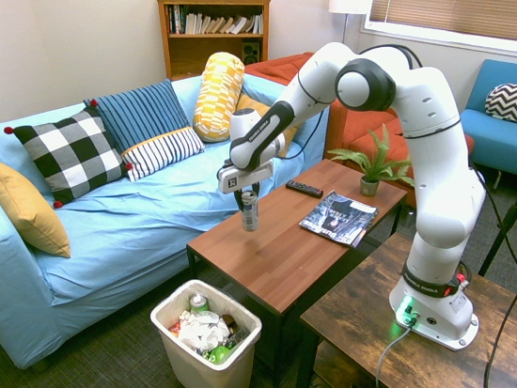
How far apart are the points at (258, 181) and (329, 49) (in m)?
0.533
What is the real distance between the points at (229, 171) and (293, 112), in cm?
34.6
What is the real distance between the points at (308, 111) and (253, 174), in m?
0.374
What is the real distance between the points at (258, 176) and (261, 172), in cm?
1.6
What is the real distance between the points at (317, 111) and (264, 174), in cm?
38.6
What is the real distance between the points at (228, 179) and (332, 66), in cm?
49.8
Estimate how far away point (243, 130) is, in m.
1.094
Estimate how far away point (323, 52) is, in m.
0.828
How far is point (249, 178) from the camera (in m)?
1.222
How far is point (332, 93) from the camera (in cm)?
85.7
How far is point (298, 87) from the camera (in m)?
0.882
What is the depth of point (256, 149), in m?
0.984
